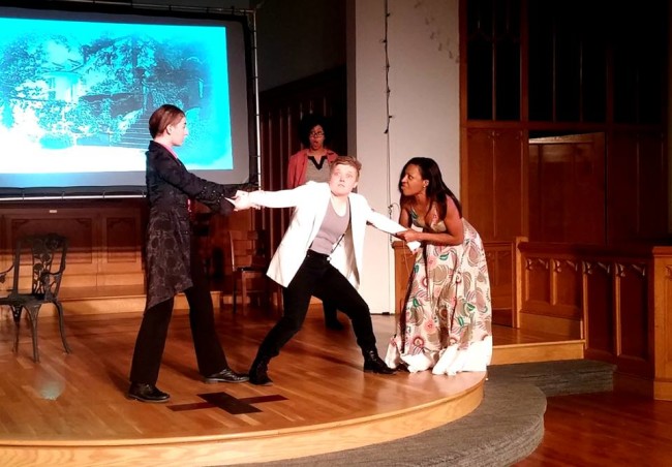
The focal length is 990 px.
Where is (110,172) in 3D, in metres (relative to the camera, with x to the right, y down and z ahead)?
(-1.69, -0.46, 7.42)

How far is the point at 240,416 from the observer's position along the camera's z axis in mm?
4555

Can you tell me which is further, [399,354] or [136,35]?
[136,35]

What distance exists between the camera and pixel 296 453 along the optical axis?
435 cm

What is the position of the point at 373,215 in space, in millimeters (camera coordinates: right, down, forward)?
(206, -99, 5406)

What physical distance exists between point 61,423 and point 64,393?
0.77 meters

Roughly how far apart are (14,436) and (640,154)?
7.75m

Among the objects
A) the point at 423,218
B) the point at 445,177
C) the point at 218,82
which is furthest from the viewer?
the point at 445,177

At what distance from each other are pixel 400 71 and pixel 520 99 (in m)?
1.35

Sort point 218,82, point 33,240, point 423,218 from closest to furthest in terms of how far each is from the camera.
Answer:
point 423,218, point 33,240, point 218,82

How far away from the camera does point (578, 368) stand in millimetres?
6852

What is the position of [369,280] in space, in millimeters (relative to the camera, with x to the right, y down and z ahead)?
(303, 424, 8938)

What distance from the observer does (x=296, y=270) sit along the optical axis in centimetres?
511

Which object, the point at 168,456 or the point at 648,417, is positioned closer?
the point at 168,456

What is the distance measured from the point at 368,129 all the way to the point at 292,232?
12.8ft

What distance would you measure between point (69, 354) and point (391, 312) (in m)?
3.36

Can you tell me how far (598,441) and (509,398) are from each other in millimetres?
542

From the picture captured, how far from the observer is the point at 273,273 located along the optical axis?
519 centimetres

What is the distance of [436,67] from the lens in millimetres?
9188

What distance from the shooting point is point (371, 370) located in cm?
565

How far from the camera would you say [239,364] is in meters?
6.09

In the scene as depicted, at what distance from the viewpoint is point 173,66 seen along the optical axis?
767 cm

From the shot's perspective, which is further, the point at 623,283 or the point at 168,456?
the point at 623,283
